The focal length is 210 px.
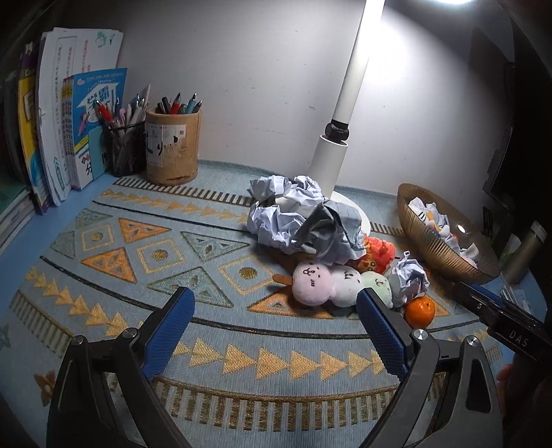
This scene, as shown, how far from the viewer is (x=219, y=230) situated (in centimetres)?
26.1

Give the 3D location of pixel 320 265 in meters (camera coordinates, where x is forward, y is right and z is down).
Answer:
(0.207, 0.047, 0.035)

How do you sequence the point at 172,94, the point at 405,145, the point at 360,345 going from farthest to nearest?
the point at 405,145 > the point at 172,94 > the point at 360,345

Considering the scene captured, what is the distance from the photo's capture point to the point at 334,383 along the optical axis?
13.8 cm

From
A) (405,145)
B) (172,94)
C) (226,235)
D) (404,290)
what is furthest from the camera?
(405,145)

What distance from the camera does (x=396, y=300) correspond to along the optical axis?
0.20 metres

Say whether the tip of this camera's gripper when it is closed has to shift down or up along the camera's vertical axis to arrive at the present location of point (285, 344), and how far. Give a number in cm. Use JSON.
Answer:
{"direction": "down", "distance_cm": 6.4}

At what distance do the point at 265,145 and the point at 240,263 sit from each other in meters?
0.24

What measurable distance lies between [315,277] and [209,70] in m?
0.36

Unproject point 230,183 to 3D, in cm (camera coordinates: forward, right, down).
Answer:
(36.0, -7.6, -8.2)

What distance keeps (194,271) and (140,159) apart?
0.905ft

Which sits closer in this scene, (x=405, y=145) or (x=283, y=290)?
(x=283, y=290)

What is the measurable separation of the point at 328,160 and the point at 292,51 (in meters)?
0.20

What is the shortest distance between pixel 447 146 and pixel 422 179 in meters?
0.10

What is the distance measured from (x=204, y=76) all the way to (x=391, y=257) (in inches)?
15.87

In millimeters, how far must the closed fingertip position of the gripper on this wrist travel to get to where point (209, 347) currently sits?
81

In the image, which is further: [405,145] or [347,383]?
[405,145]

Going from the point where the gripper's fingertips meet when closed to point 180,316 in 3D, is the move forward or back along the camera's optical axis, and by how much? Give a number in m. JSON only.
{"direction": "back", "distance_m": 0.040}

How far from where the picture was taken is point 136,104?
287 millimetres

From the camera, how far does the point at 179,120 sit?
258 mm

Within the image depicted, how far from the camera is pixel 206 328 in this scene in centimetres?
16.0

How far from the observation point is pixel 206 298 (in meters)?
0.18

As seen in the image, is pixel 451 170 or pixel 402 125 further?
pixel 451 170

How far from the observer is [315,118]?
330 millimetres

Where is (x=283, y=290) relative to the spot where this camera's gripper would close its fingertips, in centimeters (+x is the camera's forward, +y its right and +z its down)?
(7.9, 1.1, 2.7)

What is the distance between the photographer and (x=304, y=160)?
0.38 metres

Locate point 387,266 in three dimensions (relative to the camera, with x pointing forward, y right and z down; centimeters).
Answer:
(22.7, 13.7, 4.5)
